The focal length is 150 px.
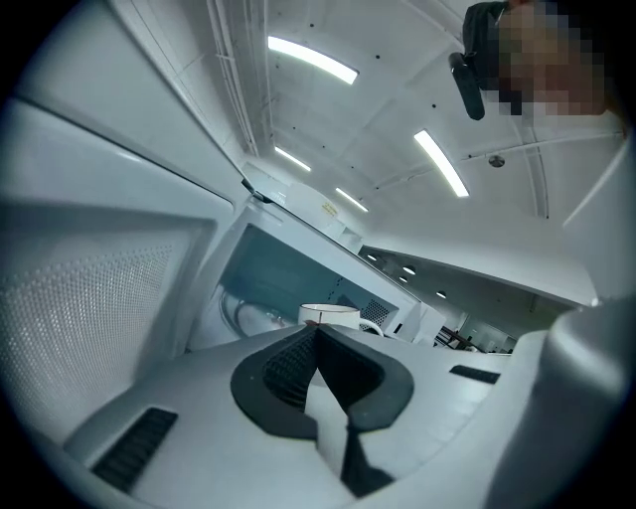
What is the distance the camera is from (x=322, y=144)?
3850mm

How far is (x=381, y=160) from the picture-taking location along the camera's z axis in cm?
325.3

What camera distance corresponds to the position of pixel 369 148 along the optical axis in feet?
10.192

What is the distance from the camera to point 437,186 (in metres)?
2.708

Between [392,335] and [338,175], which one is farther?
[338,175]

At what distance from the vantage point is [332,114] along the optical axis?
2659 millimetres

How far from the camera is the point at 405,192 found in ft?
11.868

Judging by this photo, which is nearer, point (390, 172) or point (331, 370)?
point (331, 370)

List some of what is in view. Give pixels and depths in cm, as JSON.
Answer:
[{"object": "cup", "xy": [332, 314], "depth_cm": 15.1}]

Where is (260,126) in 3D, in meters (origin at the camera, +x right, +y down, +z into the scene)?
(-1.652, -3.678, 3.481)

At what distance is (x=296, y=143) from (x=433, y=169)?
4049 millimetres

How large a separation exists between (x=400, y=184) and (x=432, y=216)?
1.161 meters

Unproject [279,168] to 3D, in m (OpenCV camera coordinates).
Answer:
(-1.345, -3.000, 4.880)

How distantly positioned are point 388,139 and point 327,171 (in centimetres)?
270.7

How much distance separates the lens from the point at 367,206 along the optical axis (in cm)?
515.6

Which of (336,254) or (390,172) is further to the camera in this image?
(390,172)

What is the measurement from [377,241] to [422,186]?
7.364ft

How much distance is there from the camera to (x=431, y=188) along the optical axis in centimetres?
287.6
